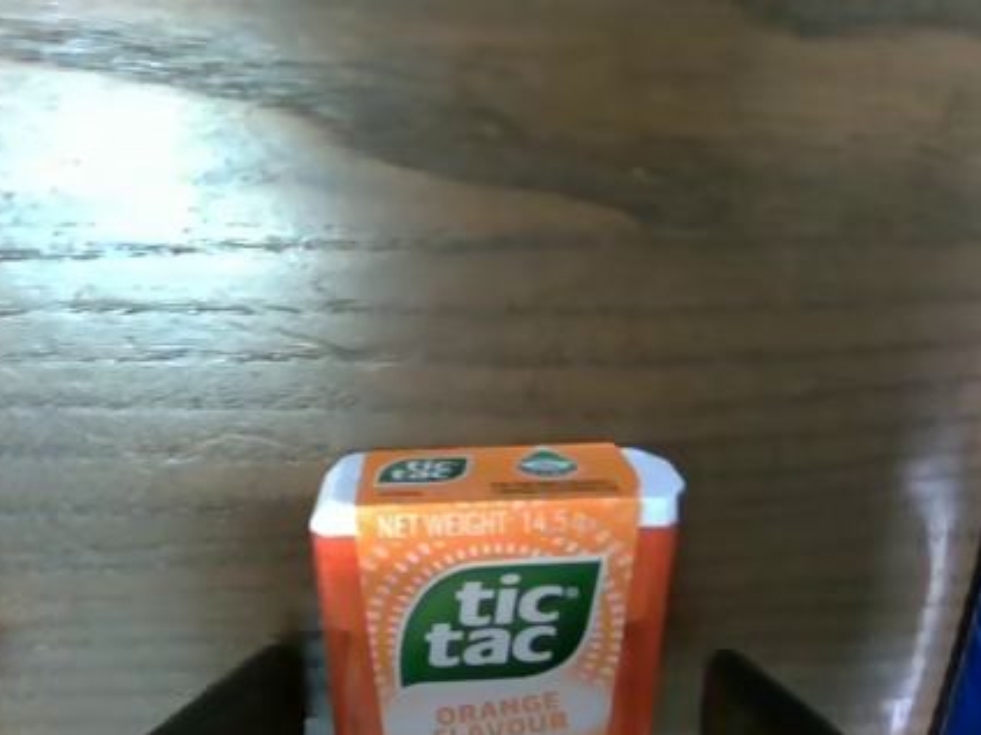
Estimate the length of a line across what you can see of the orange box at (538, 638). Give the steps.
Real size ≈ 3.5 cm
Endpoints: (325, 638), (659, 638)
Size in pixels = 659 - 325 = 334 px
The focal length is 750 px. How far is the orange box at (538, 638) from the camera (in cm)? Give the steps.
Distance from the camera = focal length · real size / size in pixels = 750 · 3.5 / 334 = 7.9 cm
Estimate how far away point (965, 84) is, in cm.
8.3
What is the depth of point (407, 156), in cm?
7.9
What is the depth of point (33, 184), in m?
0.076
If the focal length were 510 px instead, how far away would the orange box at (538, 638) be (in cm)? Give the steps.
Distance from the camera = focal length · real size / size in pixels = 510 · 3.5 / 334 = 5.3 cm
